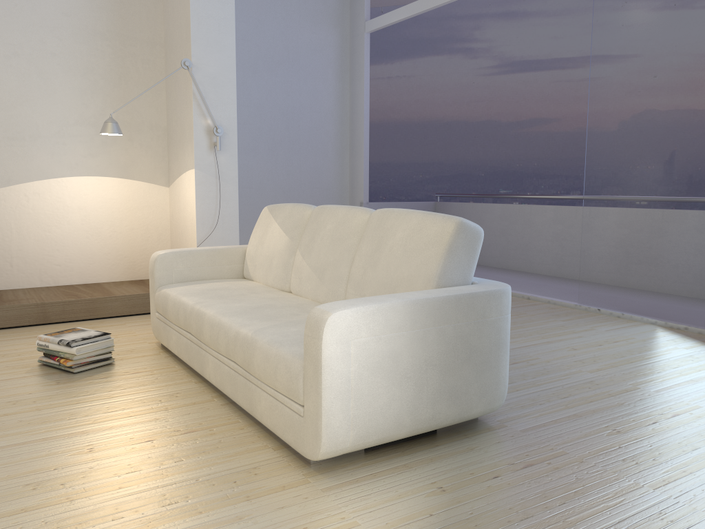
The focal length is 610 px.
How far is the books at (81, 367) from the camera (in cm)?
329.8
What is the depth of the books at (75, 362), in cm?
328.0
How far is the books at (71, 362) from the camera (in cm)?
329.9
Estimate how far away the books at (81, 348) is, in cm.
328.5
